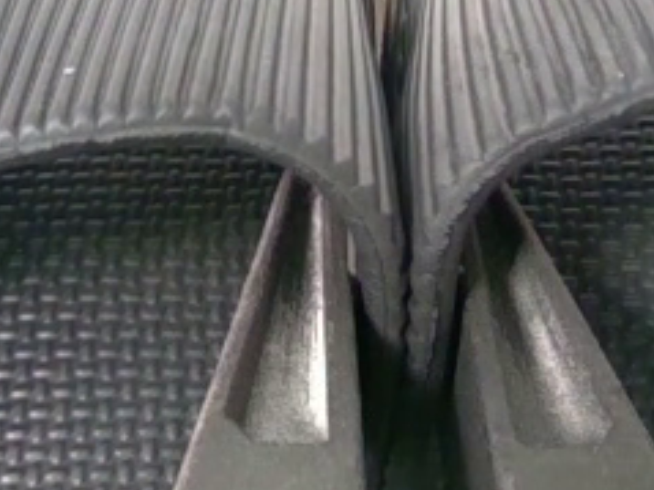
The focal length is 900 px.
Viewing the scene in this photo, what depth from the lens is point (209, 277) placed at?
150 millimetres

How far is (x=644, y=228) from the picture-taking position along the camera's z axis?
0.497 ft

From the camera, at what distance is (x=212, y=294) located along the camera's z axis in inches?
5.81

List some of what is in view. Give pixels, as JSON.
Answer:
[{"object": "black ribbed rubber slippers", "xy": [86, 28]}]

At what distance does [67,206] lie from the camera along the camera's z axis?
0.520 ft

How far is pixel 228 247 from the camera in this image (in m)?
0.152

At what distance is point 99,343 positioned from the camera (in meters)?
0.145
